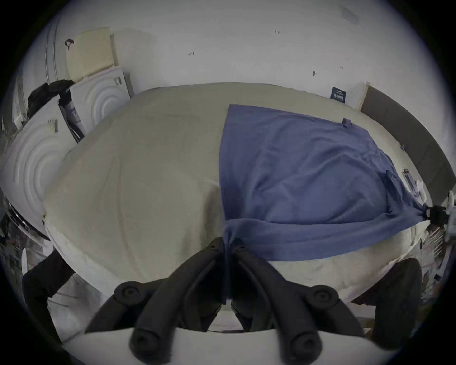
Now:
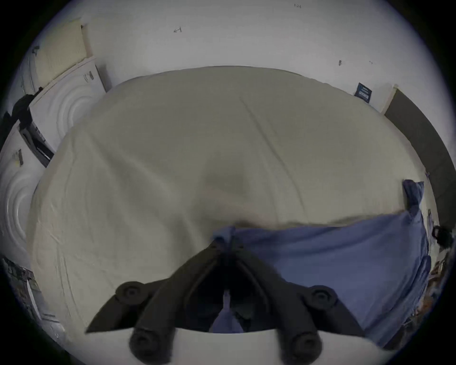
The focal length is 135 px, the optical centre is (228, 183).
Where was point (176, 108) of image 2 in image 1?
[204, 101]
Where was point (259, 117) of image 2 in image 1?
[248, 105]
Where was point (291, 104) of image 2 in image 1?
[267, 101]
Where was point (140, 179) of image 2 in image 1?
[194, 120]
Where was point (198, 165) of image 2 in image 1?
[222, 116]
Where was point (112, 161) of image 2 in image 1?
[173, 117]
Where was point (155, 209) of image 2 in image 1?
[204, 126]
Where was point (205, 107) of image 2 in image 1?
[220, 101]
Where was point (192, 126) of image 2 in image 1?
[216, 107]
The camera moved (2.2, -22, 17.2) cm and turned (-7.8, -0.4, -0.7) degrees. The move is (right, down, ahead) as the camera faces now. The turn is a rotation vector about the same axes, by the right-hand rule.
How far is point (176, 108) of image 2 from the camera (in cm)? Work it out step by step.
Same point in image 1: (204, 101)
Lens distortion: too large to triangulate
Estimated depth ≈ 24.0 cm
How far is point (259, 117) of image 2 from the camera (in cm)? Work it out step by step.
Same point in image 1: (248, 105)
Lens distortion: too large to triangulate
Estimated depth ≈ 21.6 cm
